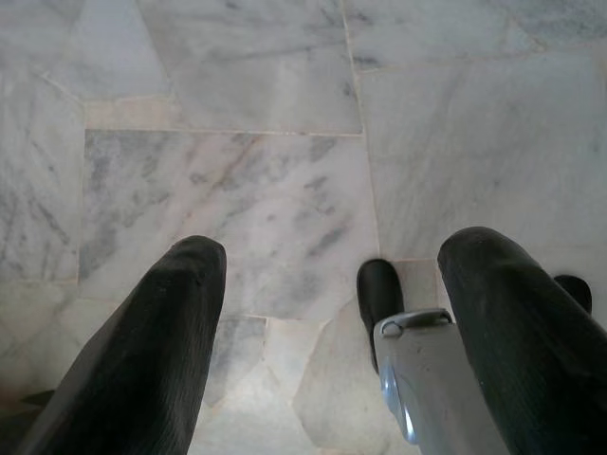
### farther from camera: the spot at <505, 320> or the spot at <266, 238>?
spot at <266, 238>

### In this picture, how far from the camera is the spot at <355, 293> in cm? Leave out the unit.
63.1

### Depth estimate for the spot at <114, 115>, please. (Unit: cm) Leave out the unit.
69.0

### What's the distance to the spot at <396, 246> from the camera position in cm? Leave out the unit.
62.5

